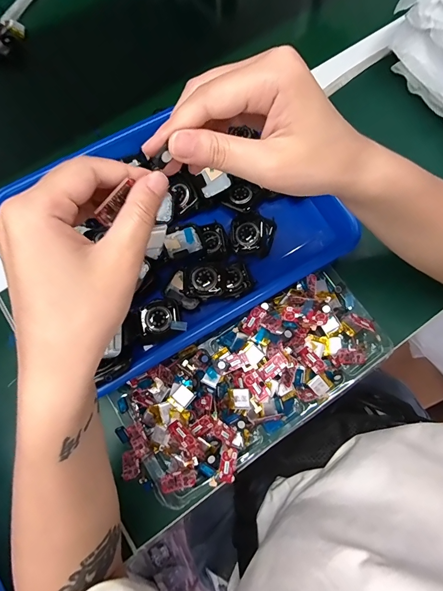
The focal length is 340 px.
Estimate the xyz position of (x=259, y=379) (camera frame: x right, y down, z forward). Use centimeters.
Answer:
(3.5, 7.7, 31.2)

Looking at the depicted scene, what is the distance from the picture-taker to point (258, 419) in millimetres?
318

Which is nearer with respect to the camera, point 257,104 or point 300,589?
point 257,104

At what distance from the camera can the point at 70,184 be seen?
0.16 m

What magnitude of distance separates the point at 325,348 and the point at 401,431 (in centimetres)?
10.4

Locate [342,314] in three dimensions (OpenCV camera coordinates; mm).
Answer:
(119, 19, 331)

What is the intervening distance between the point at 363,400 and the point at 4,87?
2.418 feet

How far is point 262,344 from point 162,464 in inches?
5.78

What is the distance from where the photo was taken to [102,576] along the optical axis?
234 millimetres

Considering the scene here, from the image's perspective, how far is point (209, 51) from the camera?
32.39 inches

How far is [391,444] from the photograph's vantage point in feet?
0.99

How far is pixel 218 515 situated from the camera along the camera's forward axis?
470mm

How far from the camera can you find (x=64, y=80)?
633mm

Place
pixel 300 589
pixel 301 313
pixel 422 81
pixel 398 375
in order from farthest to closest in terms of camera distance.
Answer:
pixel 398 375 > pixel 422 81 > pixel 301 313 > pixel 300 589

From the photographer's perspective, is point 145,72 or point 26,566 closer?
point 26,566

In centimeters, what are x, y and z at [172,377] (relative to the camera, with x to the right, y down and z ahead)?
(-4.8, 8.0, 33.0)

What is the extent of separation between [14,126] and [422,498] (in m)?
0.77

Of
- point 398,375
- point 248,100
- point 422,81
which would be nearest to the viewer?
point 248,100

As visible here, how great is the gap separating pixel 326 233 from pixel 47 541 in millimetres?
349

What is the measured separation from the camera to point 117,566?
266 millimetres

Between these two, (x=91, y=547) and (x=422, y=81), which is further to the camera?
(x=422, y=81)

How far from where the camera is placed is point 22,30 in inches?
19.07
